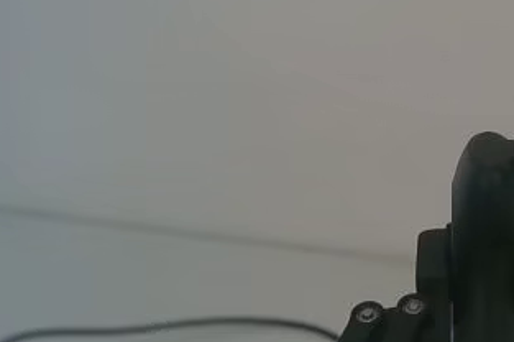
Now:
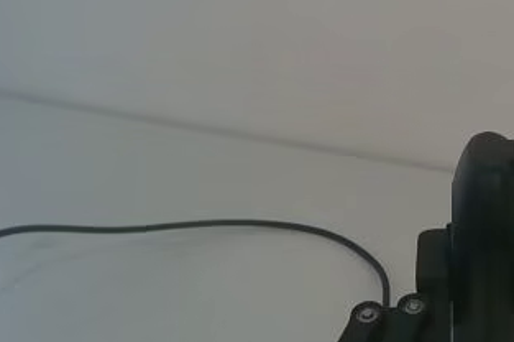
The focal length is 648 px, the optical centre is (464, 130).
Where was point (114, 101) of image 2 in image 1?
[106, 208]
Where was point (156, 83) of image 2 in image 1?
[149, 190]
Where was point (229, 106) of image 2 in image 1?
[218, 209]
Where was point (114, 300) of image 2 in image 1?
out of view
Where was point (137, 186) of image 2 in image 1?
[134, 290]
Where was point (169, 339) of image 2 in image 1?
out of view
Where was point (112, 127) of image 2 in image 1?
[107, 234]
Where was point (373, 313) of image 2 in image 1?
on the gripper
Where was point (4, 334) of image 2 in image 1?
out of view
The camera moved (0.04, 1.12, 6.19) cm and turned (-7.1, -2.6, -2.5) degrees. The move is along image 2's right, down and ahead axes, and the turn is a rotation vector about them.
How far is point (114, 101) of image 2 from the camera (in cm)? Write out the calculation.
Same point in image 1: (106, 208)
Lens distortion: small
With the camera's turn undone = (106, 208) rotated by (7.1, 2.6, 2.5) degrees = (144, 112)
Disparity in x = 144 - 114 = 30 px
Pixels from centre = 144 - 464 = -320 px
Depth = (focal length · move right - pixels from centre · move ahead) / disparity = (648 · 0.04 - (-320) · 6.19) / 30 = (25.92 - (-1980.8)) / 30 = 2006.72 / 30 = 66.9 cm
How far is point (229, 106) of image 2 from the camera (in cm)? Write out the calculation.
Same point in image 1: (218, 209)
Lens distortion: small
With the camera's turn undone = (218, 209) rotated by (7.1, 2.6, 2.5) degrees = (251, 118)
Disparity in x = 251 - 229 = 22 px
Pixels from centre = 251 - 464 = -213 px
Depth = (focal length · move right - pixels from centre · move ahead) / disparity = (648 · 0.04 - (-213) · 6.19) / 22 = (25.92 - (-1318.47)) / 22 = 1344.39 / 22 = 61.1 cm
